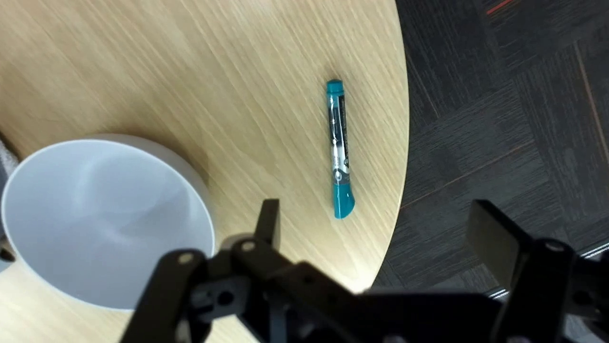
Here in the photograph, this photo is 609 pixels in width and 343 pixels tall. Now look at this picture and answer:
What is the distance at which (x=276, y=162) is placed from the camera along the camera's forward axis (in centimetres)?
34.3

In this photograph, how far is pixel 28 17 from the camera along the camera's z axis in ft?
0.93

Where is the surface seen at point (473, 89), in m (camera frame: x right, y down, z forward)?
(0.479, -0.241, 1.006)

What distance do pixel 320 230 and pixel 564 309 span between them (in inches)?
11.82

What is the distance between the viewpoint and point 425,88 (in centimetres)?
100.4

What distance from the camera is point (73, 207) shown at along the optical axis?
1.077 ft

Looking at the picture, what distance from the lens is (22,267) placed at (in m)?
0.38

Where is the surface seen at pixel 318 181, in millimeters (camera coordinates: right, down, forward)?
(11, 9, 352)

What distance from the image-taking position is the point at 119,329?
424mm

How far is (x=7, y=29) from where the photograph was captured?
286 millimetres

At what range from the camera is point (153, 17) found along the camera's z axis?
0.936 ft

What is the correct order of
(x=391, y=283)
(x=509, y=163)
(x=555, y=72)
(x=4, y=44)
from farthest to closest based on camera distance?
1. (x=391, y=283)
2. (x=509, y=163)
3. (x=555, y=72)
4. (x=4, y=44)

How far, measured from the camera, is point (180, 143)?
0.33 m

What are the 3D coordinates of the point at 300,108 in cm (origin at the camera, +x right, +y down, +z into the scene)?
(-0.6, -5.9, 32.0)

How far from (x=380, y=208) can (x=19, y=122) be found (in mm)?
353

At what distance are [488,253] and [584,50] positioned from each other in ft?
3.75

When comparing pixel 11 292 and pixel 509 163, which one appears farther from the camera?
pixel 509 163

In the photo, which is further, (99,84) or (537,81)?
(537,81)

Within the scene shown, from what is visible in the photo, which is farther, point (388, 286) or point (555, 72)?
point (388, 286)

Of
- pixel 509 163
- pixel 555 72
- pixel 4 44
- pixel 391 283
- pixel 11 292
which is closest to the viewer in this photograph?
pixel 4 44

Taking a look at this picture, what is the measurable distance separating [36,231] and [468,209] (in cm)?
117.4

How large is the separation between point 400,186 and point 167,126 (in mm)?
234

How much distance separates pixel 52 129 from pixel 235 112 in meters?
0.17
